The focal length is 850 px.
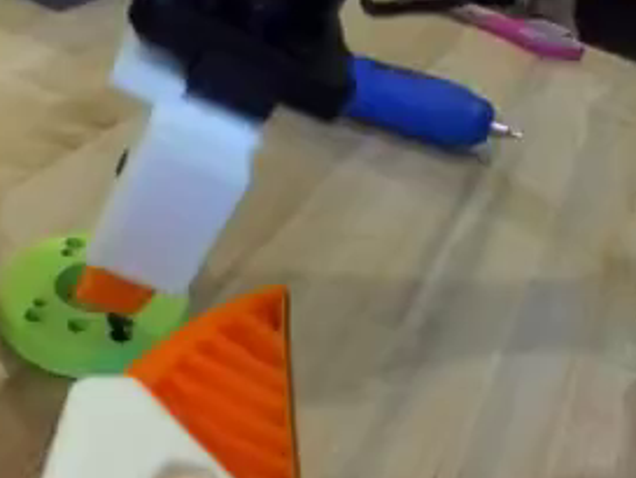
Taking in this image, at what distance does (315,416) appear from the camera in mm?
385

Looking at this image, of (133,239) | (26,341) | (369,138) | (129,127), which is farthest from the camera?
(369,138)

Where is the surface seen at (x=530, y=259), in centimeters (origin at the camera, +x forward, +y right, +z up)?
(53.9, 13.4, -1.4)

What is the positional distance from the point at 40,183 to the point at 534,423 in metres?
0.302

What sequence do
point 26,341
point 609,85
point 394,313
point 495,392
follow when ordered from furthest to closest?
point 609,85 > point 394,313 > point 495,392 > point 26,341

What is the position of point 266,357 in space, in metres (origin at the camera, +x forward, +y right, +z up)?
(0.135, -0.008, -0.019)

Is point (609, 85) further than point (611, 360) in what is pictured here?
Yes

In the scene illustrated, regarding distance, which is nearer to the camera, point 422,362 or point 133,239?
point 133,239

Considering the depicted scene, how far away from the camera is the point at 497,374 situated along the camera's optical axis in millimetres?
441

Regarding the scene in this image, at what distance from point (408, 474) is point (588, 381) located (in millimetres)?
136

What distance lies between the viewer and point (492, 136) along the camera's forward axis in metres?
0.679

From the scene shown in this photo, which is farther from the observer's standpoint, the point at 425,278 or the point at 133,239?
the point at 425,278

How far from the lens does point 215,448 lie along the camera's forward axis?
11.4 centimetres

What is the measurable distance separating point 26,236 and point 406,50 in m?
0.450

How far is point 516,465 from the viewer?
1.278 ft

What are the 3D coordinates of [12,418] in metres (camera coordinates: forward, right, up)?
(0.344, -0.126, -0.074)

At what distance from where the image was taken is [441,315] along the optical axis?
0.472 meters

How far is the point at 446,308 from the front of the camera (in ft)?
1.565

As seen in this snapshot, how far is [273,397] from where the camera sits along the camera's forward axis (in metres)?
0.126

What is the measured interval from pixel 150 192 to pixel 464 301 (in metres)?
0.265

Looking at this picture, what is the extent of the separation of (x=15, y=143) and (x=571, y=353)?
0.350m

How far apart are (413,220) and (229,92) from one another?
0.313 m

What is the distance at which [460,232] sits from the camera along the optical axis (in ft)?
1.804
